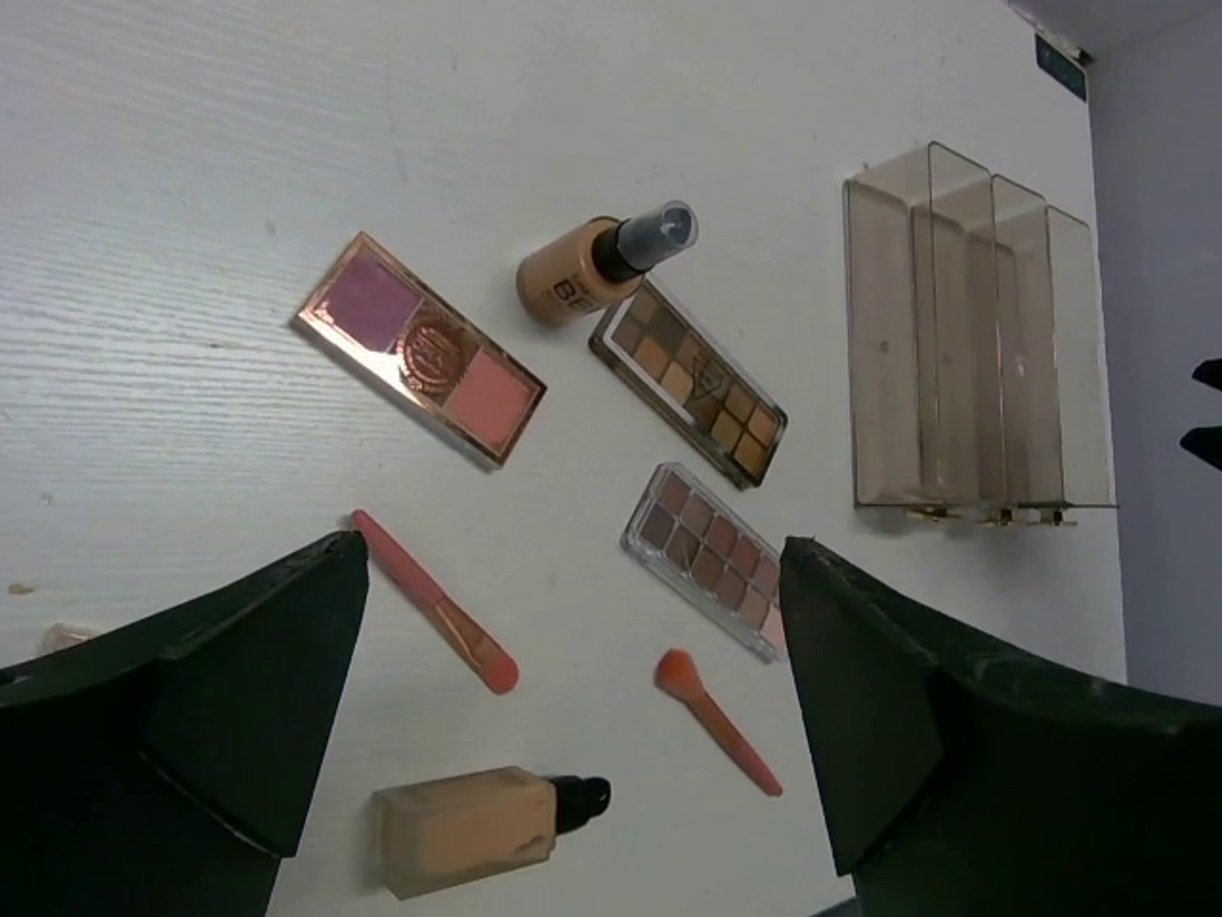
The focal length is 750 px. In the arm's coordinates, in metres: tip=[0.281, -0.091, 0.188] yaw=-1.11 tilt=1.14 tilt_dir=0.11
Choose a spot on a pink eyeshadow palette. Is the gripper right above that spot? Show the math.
Pink eyeshadow palette: at (371, 310)
Going straight down, the gripper lands at: (312, 558)
Offset right in the picture: about 0.014 m
Offset up in the picture: about 0.100 m
Picture right, in the arm's axes = (cos(yaw), sin(yaw)) = (cos(-1.11), sin(-1.11)) = (0.445, -0.896)
Picture up, in the arm's axes = (-sin(yaw), cos(yaw)) = (0.896, 0.445)
Move = offset right * picture right + offset up * picture up = 0.014 * (0.445, -0.896) + 0.100 * (0.896, 0.445) = (0.096, 0.032) m
Target = tip + move = (0.281, -0.091) + (0.096, 0.032) = (0.377, -0.059) m
Distance to move = sqrt(0.096^2 + 0.032^2) = 0.101 m
Lined up (within 0.02 m)? 0.101 >= 0.02, so no
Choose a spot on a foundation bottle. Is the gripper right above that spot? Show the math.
Foundation bottle: at (592, 268)
Going straight down, the gripper lands at: (312, 558)
Offset right in the picture: about 0.090 m
Offset up in the picture: about 0.121 m
Picture right, in the arm's axes = (cos(yaw), sin(yaw)) = (cos(-1.11), sin(-1.11)) = (0.445, -0.896)
Picture up, in the arm's axes = (-sin(yaw), cos(yaw)) = (0.896, 0.445)
Move = offset right * picture right + offset up * picture up = 0.090 * (0.445, -0.896) + 0.121 * (0.896, 0.445) = (0.148, -0.027) m
Target = tip + move = (0.281, -0.091) + (0.148, -0.027) = (0.429, -0.118) m
Distance to move = sqrt(0.148^2 + (-0.027)^2) = 0.150 m
Lined up (within 0.02 m)? 0.150 >= 0.02, so no
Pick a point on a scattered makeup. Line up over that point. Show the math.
Scattered makeup: at (646, 339)
Going straight down, the gripper lands at: (312, 558)
Offset right in the picture: about 0.158 m
Offset up in the picture: about 0.115 m
Picture right, in the arm's axes = (cos(yaw), sin(yaw)) = (cos(-1.11), sin(-1.11)) = (0.445, -0.896)
Picture up, in the arm's axes = (-sin(yaw), cos(yaw)) = (0.896, 0.445)
Move = offset right * picture right + offset up * picture up = 0.158 * (0.445, -0.896) + 0.115 * (0.896, 0.445) = (0.173, -0.090) m
Target = tip + move = (0.281, -0.091) + (0.173, -0.090) = (0.454, -0.181) m
Distance to move = sqrt(0.173^2 + (-0.090)^2) = 0.195 m
Lined up before the move (within 0.02 m)? 0.195 >= 0.02, so no
